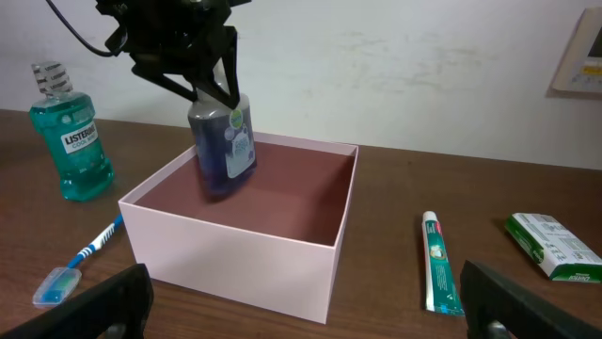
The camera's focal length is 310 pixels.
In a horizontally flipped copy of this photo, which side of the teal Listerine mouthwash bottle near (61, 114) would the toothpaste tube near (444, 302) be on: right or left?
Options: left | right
left
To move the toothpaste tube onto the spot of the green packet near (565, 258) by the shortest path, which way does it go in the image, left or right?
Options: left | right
right
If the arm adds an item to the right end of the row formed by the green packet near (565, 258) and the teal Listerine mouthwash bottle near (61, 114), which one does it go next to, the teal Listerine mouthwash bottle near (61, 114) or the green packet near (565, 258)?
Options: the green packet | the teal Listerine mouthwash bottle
the green packet
